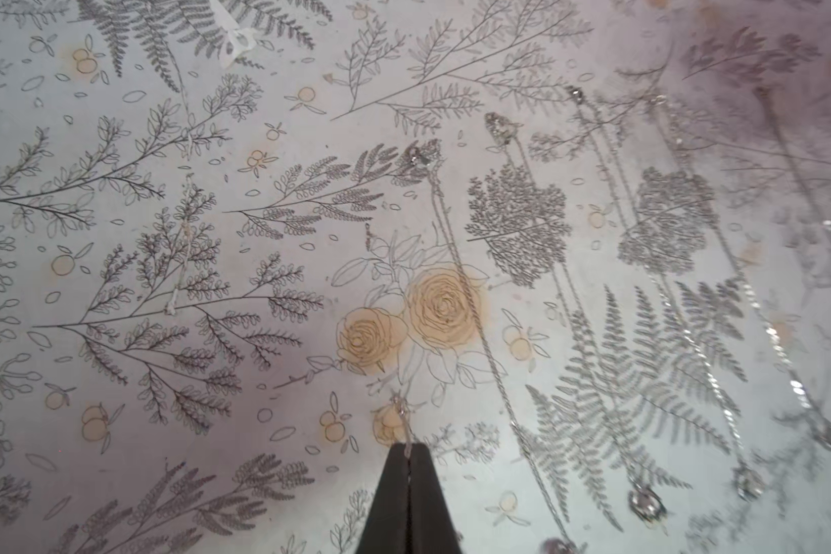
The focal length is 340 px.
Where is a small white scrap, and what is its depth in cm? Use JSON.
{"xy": [242, 41], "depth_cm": 17.6}
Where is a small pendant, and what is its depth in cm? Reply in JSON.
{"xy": [646, 504], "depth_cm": 16.5}
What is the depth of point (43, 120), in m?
0.160
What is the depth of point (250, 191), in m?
0.166
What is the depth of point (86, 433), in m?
0.143
